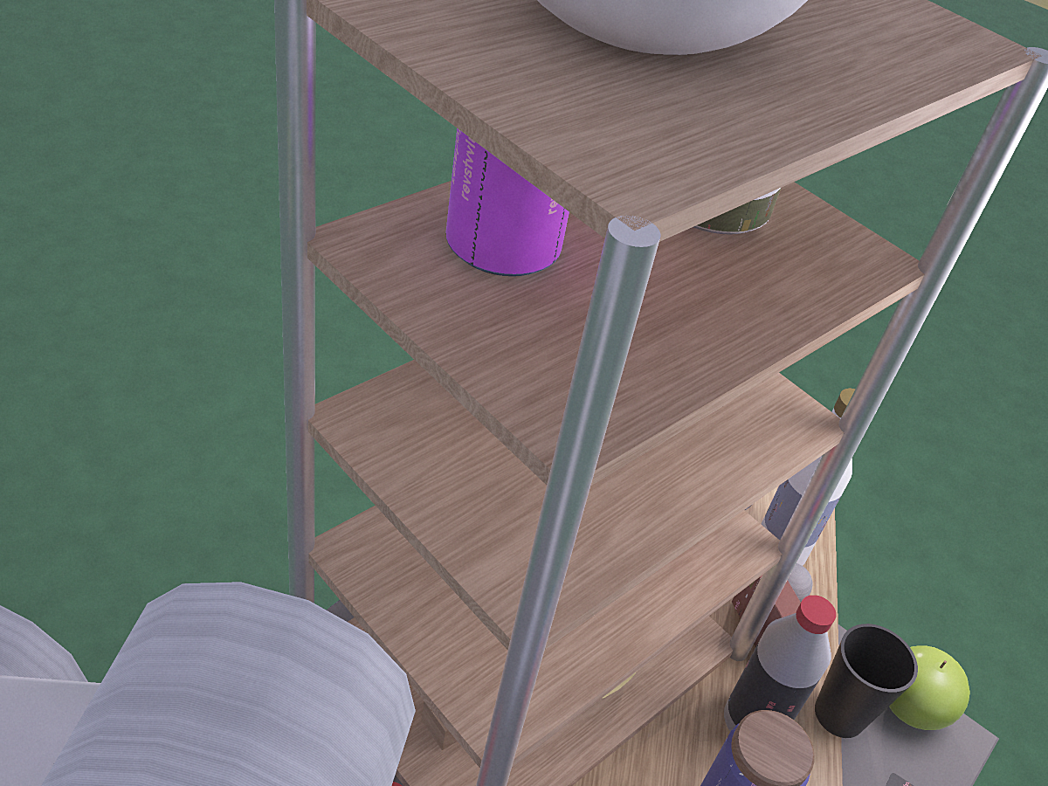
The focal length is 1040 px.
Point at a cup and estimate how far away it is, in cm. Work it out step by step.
Pixel: (877, 665)
Edges: (818, 719), (900, 637)
Apparent span = sqrt((900 - 818)^2 + (719 - 637)^2) = 116 px
True span: about 11.2 cm
Depth = focal length * true span / apparent span = 1040 * 11.2 / 116 = 100.4 cm
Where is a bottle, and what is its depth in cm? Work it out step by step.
Pixel: (784, 663)
Edges: (754, 652), (815, 685)
Apparent span = sqrt((815 - 754)^2 + (685 - 652)^2) = 69 px
True span: about 5.7 cm
Depth = focal length * true span / apparent span = 1040 * 5.7 / 69 = 85.9 cm
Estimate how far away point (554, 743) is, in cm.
93.0
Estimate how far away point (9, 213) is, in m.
2.577
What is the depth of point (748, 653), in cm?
103.0
